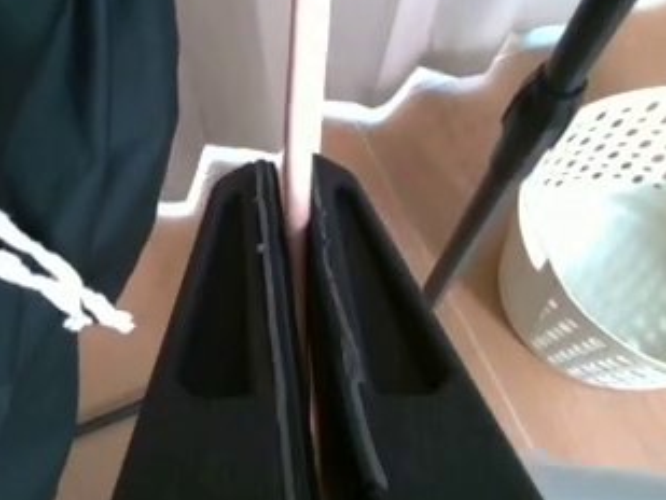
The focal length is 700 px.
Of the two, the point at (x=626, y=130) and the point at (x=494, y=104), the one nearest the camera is the point at (x=626, y=130).
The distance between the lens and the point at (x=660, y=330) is 1.19 meters.
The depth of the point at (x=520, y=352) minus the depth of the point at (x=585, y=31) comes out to 0.86 meters.
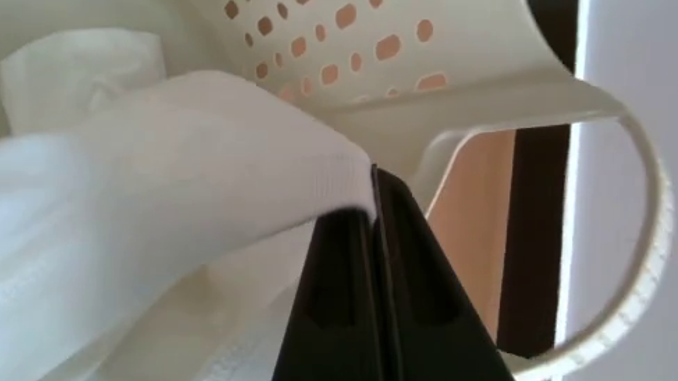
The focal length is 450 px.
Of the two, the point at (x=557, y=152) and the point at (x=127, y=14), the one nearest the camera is the point at (x=127, y=14).
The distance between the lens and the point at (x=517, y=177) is 0.70 meters.
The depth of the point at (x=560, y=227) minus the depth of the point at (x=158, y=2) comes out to 0.23 meters.
